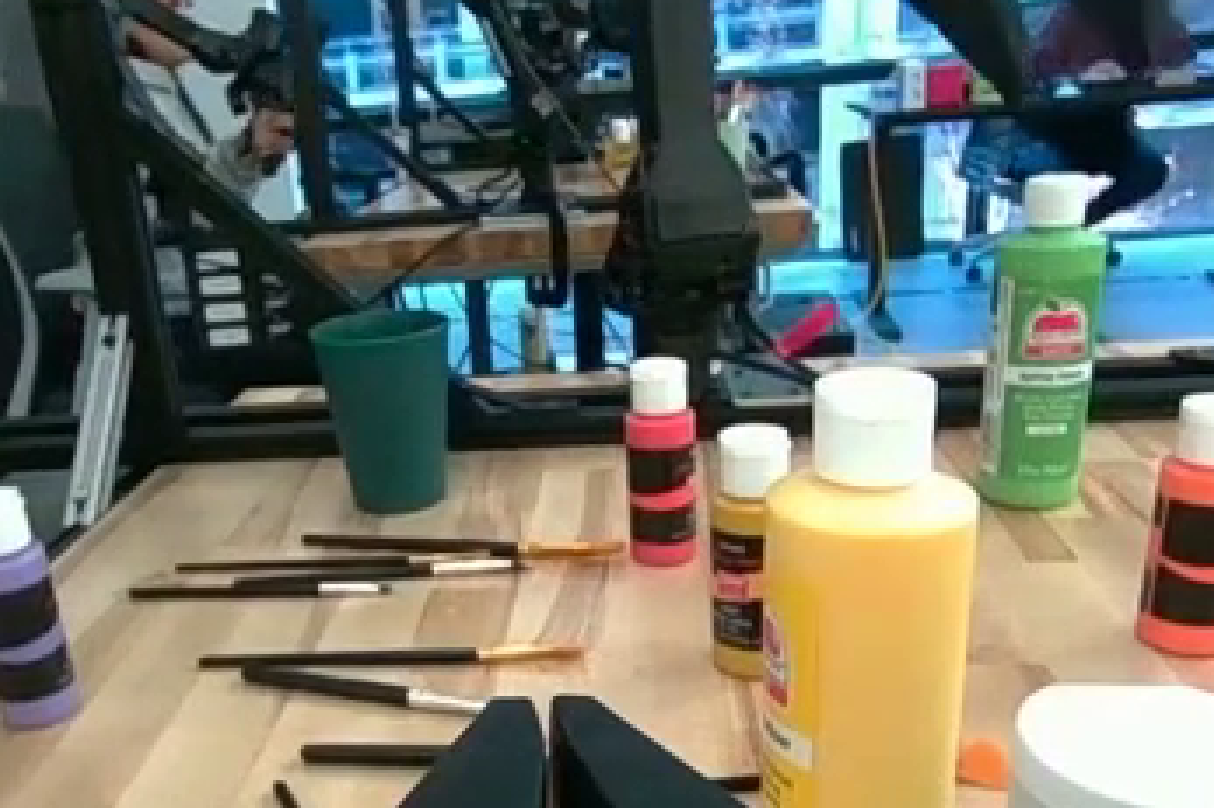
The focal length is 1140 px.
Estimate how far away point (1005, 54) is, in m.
0.38
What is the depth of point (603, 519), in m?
0.63
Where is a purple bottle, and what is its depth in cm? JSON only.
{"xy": [8, 564], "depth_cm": 45.7}
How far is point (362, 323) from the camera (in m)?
0.68
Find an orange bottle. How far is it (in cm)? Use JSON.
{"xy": [1212, 470], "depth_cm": 42.0}
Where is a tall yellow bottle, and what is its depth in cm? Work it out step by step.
Position in the image: (869, 519)
Endpoints: (763, 628), (965, 635)
Apparent size = sqrt((965 - 763)^2 + (635 - 628)^2) = 202 px
True size ≈ 4.7 cm
Distance from the camera = focal length * true size / apparent size = 1140 * 4.7 / 202 = 26.5 cm
